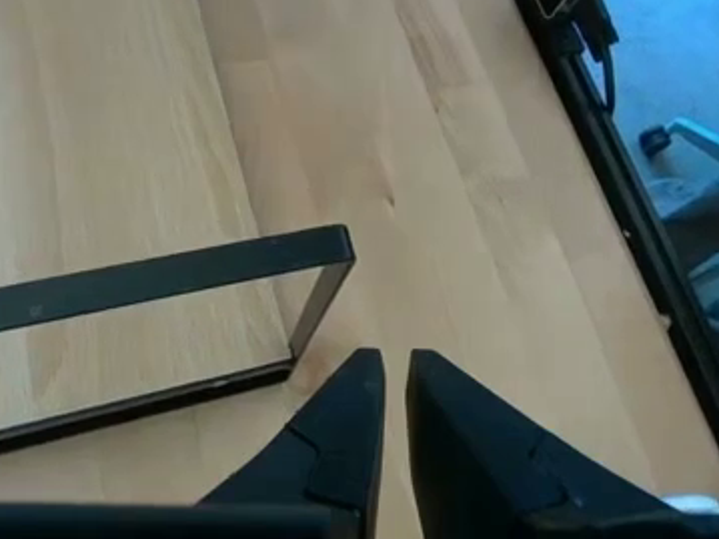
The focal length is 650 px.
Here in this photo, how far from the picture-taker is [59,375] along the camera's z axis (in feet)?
0.899

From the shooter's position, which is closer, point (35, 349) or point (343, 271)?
point (343, 271)

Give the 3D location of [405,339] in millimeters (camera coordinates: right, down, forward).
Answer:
(25, 39, 363)

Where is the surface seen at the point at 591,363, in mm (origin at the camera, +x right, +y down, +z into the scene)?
(135, 55, 383)

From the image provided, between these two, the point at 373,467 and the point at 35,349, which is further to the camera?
the point at 35,349

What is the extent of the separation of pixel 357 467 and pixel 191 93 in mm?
309

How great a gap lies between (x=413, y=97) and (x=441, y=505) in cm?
37.3

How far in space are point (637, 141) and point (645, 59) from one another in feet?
0.834

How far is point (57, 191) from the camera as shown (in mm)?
305

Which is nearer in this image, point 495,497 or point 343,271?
point 495,497

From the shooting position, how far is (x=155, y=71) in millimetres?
339

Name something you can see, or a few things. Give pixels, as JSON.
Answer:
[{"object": "shelf", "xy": [289, 319]}]

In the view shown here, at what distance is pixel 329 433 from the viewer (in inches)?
2.86

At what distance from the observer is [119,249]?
0.984 feet

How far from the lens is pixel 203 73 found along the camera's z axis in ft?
1.133

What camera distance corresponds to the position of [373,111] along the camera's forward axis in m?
0.414

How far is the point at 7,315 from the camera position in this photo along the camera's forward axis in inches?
5.93

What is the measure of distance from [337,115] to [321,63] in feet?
0.133
